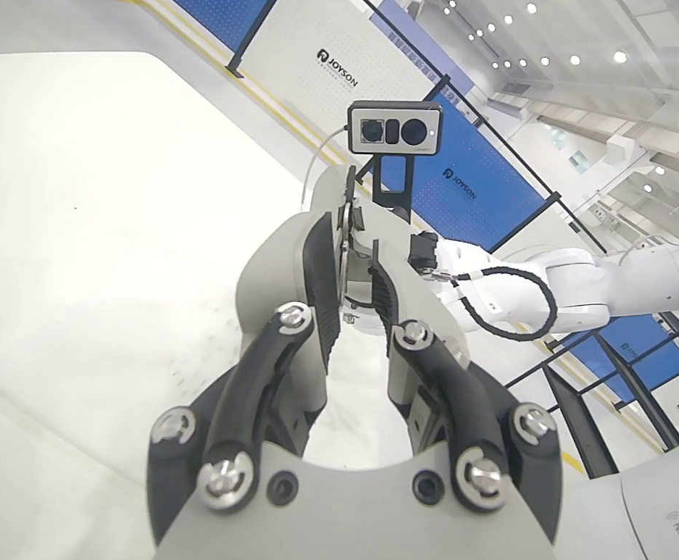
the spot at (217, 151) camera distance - 54.7 centimetres
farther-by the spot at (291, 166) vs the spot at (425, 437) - 227.5 centimetres
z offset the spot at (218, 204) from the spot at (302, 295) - 36.2 centimetres
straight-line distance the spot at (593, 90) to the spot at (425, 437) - 690.4 centimetres
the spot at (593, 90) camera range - 482.5 centimetres
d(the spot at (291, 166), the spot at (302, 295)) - 241.2 centimetres
